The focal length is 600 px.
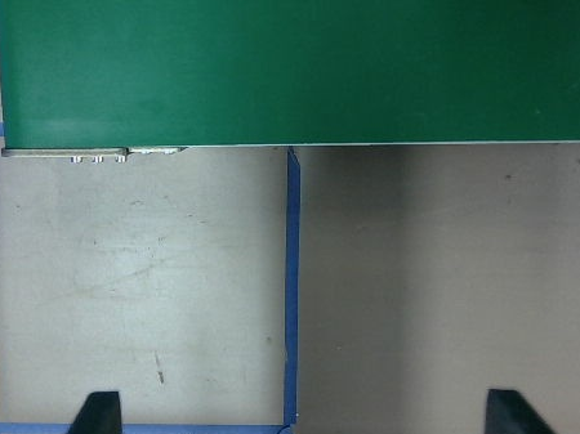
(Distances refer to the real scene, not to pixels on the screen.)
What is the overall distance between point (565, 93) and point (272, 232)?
22.0 cm

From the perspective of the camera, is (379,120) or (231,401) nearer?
(379,120)

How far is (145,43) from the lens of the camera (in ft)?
1.183

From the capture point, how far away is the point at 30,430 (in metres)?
0.481

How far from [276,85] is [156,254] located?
6.71 inches

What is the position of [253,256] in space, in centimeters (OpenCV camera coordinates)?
(-2.8, 3.1, 46.1)

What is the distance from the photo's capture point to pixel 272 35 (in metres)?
0.363

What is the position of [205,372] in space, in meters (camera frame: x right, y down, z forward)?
(-0.067, 0.123, 0.478)

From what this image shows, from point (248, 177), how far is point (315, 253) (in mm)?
78

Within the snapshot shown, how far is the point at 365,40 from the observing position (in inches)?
14.42

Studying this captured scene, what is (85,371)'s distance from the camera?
0.474 m

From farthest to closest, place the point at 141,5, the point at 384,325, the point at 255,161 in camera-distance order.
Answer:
the point at 384,325 > the point at 255,161 > the point at 141,5

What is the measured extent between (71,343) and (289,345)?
0.563 ft

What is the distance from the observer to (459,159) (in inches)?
17.82

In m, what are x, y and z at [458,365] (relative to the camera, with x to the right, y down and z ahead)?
(0.132, 0.117, 0.485)

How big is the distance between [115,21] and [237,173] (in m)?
0.143

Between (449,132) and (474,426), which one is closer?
(449,132)

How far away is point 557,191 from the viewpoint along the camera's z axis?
461mm

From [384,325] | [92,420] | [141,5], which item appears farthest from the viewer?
[384,325]

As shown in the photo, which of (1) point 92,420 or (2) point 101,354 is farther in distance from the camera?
(2) point 101,354

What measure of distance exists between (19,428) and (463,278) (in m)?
0.372

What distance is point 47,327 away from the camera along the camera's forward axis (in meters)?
0.466

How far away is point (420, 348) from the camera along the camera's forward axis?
1.578 feet
